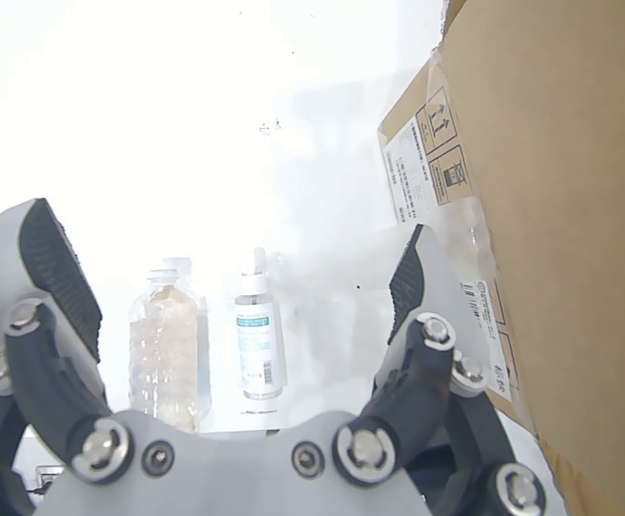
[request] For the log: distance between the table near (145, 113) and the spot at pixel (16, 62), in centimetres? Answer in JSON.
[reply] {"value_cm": 18.8}
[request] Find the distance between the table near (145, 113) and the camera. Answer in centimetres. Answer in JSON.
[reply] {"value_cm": 35.3}
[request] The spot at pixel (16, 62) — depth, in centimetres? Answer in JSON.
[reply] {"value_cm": 33.2}
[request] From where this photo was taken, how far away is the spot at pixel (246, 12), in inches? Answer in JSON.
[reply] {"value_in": 14.0}
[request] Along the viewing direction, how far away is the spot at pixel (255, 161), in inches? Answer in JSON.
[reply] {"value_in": 14.4}
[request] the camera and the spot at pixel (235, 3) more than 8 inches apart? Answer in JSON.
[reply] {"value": true}
